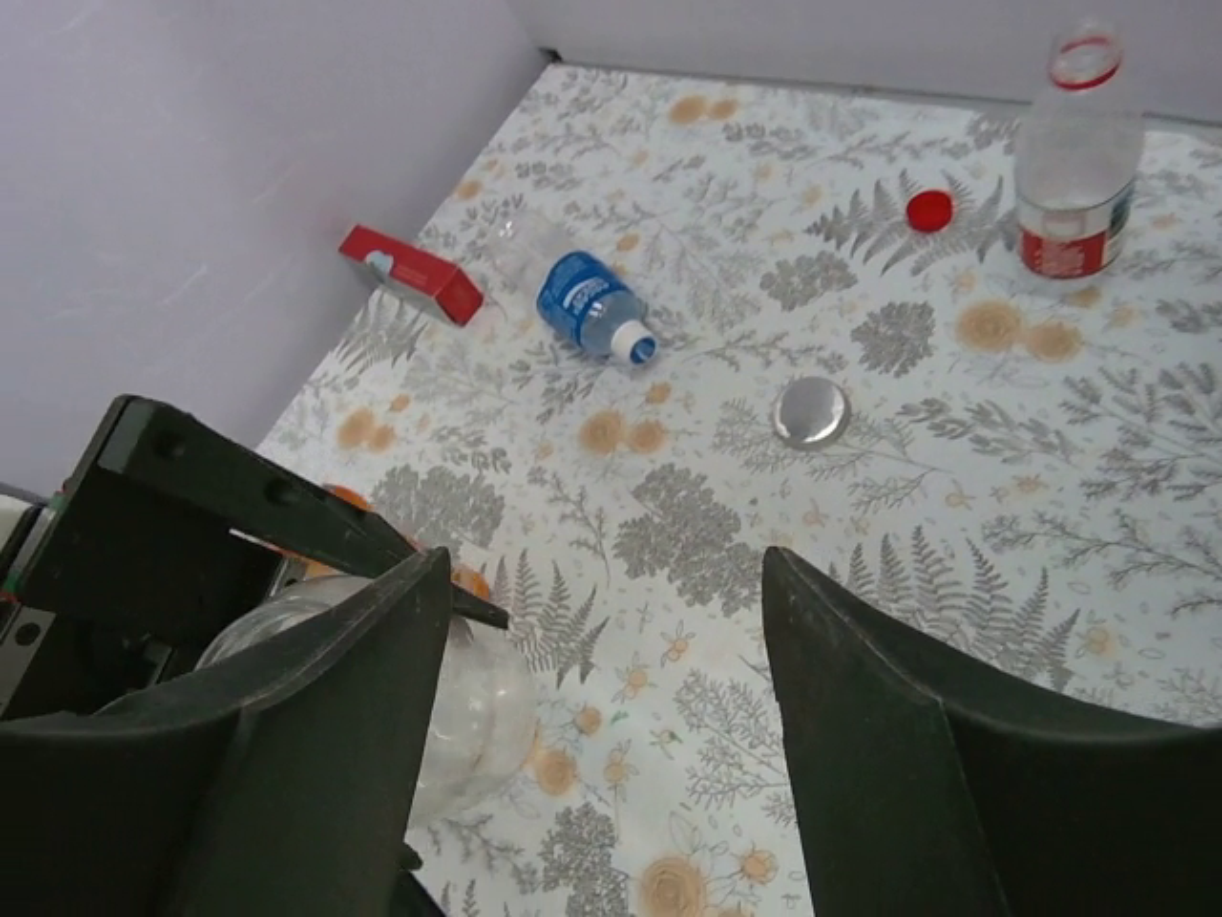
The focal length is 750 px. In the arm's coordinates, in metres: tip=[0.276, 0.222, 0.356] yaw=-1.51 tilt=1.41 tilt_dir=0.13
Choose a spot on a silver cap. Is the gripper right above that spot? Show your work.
Silver cap: pixel (812, 405)
Going straight down, the gripper lands at: (872, 777)
Offset right in the image ≈ 0.001 m
Offset up in the image ≈ 0.242 m
Image right, in the arm's axes = (cos(yaw), sin(yaw)) = (cos(-1.51), sin(-1.51)) = (0.061, -0.998)
Image up, in the arm's axes = (-sin(yaw), cos(yaw)) = (0.998, 0.061)
Move = offset right × image right + offset up × image up = 0.001 × (0.061, -0.998) + 0.242 × (0.998, 0.061) = (0.242, 0.014) m
Target = tip + move = (0.276, 0.222) + (0.242, 0.014) = (0.518, 0.236) m
Length of the move = √(0.242² + 0.014²) = 0.242 m
Lined up (within 0.02 m)? 0.242 ≥ 0.02, so no
